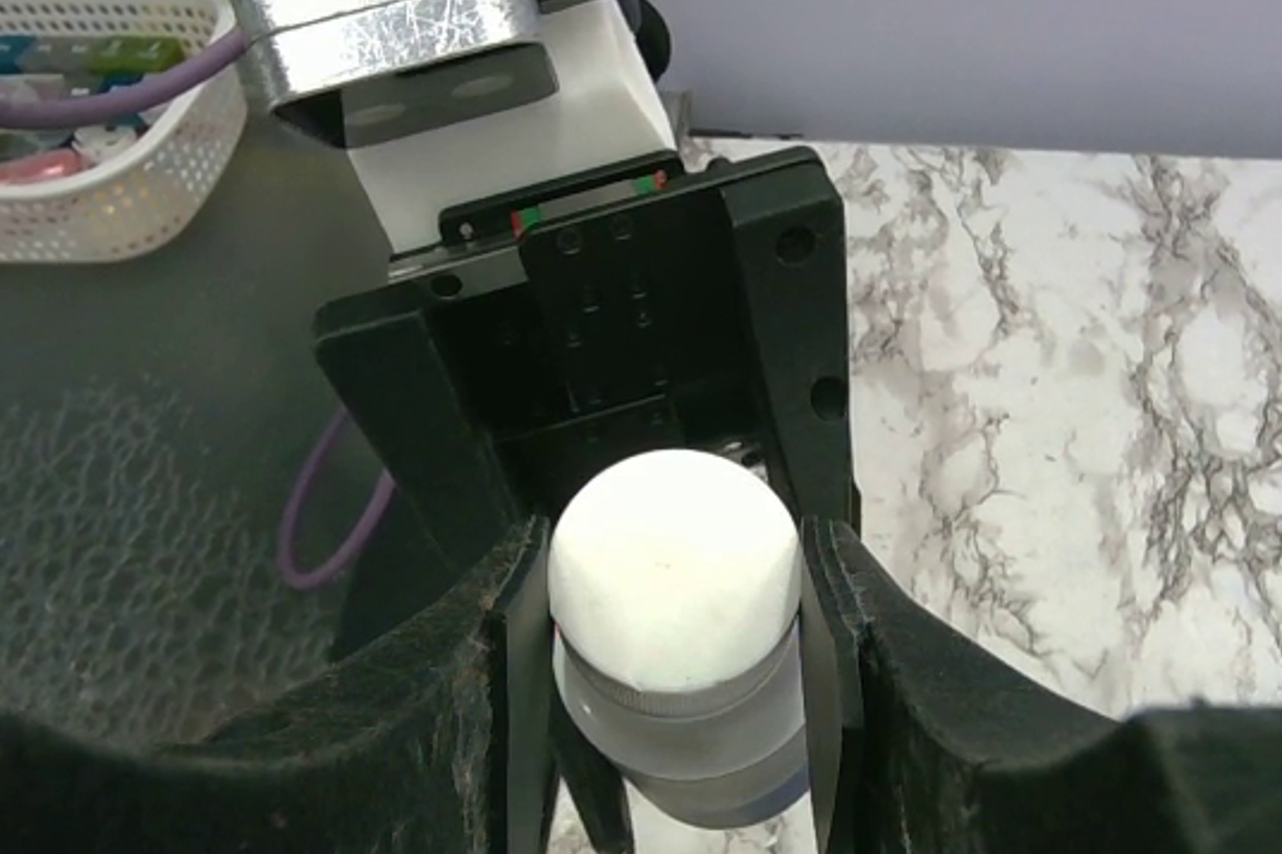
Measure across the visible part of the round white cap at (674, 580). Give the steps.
True span ≈ 3.7 cm
Endpoints: (674, 450), (674, 692)
Apparent span = 692 - 450 = 242 px
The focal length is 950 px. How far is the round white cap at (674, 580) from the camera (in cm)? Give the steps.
Distance = focal length * true span / apparent span = 950 * 3.7 / 242 = 14.5 cm
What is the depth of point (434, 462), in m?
0.182
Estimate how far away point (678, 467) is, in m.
0.147
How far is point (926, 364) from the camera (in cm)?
56.9
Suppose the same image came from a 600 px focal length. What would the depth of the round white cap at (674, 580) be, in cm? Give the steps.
Distance = focal length * true span / apparent span = 600 * 3.7 / 242 = 9.2 cm
